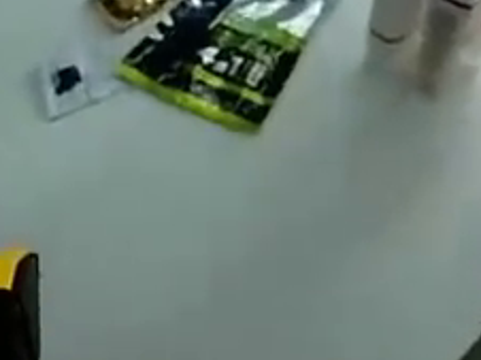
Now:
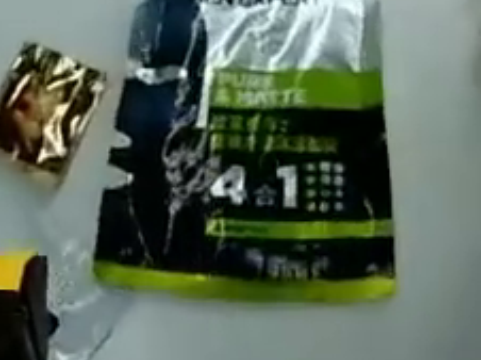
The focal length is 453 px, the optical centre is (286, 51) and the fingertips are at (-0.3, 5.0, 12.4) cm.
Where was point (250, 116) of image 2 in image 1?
[235, 33]
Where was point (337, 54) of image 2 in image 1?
[294, 27]
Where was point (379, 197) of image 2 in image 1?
[274, 88]
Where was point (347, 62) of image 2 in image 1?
[297, 32]
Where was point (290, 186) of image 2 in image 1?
[235, 66]
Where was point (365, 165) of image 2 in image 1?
[276, 72]
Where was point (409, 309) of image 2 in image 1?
[264, 145]
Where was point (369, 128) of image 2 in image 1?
[288, 60]
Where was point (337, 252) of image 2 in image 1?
[241, 103]
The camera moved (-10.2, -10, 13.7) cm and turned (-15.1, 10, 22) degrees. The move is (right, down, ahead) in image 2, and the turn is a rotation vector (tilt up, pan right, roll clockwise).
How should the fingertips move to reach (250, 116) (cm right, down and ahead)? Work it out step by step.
Same point in image 1: (235, 33)
Lens distortion: small
With the camera's turn undone = (235, 33) rotated by (15.1, -10, -22) degrees = (123, -52)
Parallax in y = -52 − 116 = -168 px
Pixels from centre = -52 − 51 = -103 px
Depth = (focal length × move down − pixels from centre × move ahead) ÷ parallax = (453 × (-10) − (-103) × 13.7) ÷ (-168) = (-4530 − (-1411.1)) ÷ (-168) = -3118.9 ÷ (-168) = 18.6 cm
Right of the camera = (x − centre x) × depth ÷ focal length = (250 − 286) × 18.6 ÷ 453 = -1.5 cm
Down from the camera = (y − centre y) × depth ÷ focal length = (116 − 51) × 18.6 ÷ 453 = 2.7 cm
Offset = (right, down, depth) − fingertips = (-1.5, 2.7, 18.6) − (-0.3, 5.0, 12.4) = (-1.2, -2.3, 6.2) cm
Between the fingers? no
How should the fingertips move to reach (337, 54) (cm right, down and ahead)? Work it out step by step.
Same point in image 1: (294, 27)
Lens distortion: small
With the camera's turn undone = (294, 27) rotated by (15.1, -10, -22) degrees = (180, -81)
Parallax in x = 180 − 337 = -157 px
Pixels from centre = 180 − 286 = -106 px
Depth = (focal length × move right − pixels from centre × move ahead) ÷ parallax = (453 × (-10.2) − (-106) × 13.7) ÷ (-157) = (-4620.6 − (-1452.2)) ÷ (-157) = -3168.4 ÷ (-157) = 20.2 cm
Right of the camera = (x − centre x) × depth ÷ focal length = (337 − 286) × 20.2 ÷ 453 = 2.3 cm
Down from the camera = (y − centre y) × depth ÷ focal length = (54 − 51) × 20.2 ÷ 453 = 0.1 cm
Offset = (right, down, depth) − fingertips = (2.3, 0.1, 20.2) − (-0.3, 5.0, 12.4) = (2.6, -4.9, 7.8) cm
Between the fingers? no
